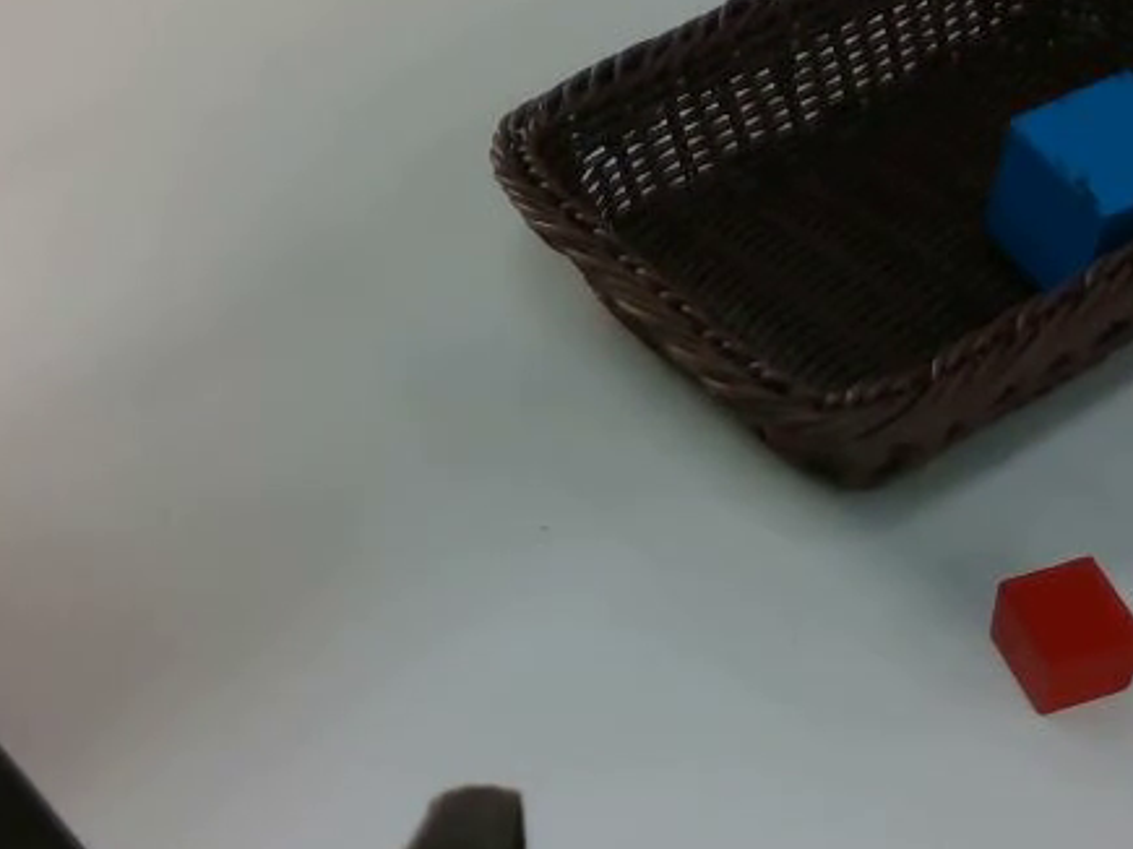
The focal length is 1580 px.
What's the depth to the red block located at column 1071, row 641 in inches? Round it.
About 17 inches.
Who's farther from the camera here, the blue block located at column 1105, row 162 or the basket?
The farther one is the basket.
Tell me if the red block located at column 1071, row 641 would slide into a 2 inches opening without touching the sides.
Yes
